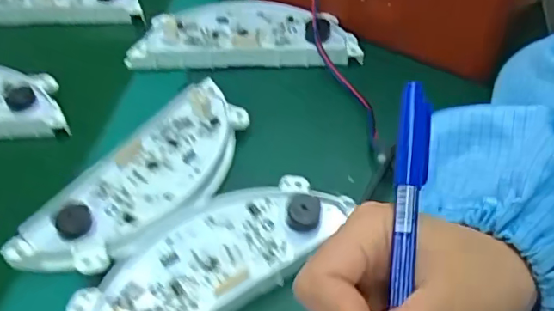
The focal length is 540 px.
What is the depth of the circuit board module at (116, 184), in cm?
34.3
